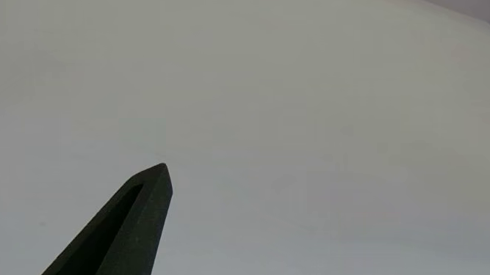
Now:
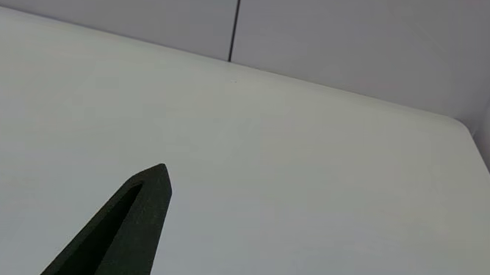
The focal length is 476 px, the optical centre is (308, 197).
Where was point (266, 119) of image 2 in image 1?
[281, 11]
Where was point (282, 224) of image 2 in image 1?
[291, 132]
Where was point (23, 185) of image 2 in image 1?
[11, 73]
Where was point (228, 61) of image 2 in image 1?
out of view
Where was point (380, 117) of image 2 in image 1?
[408, 16]
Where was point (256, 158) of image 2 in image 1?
[267, 56]
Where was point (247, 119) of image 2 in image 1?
[260, 9]
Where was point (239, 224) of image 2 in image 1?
[245, 130]
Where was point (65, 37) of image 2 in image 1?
out of view
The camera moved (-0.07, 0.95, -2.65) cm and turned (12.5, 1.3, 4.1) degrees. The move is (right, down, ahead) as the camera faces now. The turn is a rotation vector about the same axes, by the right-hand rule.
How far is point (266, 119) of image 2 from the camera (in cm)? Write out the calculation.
Same point in image 1: (281, 11)
Lens distortion: small
Corrected for the turn = (281, 11) rotated by (-12.5, -1.3, -4.1) degrees = (263, 125)
Parallax in y = 125 − 119 = 6 px, too small to triangulate
Depth by eye ≈ 55.8 cm
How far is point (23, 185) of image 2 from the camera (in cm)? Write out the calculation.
Same point in image 1: (11, 73)
Lens distortion: small
Corrected for the turn = (11, 73) rotated by (-12.5, -1.3, -4.1) degrees = (0, 200)
Parallax in x = 0 − 23 = -23 px
Pixels from centre = 0 − 308 = -308 px
Depth = (focal length × move right − pixels from centre × move ahead) / parallax = (476 × (-0.07) − (-308) × (-2.65)) / (-23) = (-33.32 − 816.2) / (-23) = -849.52 / (-23) = 36.9 cm
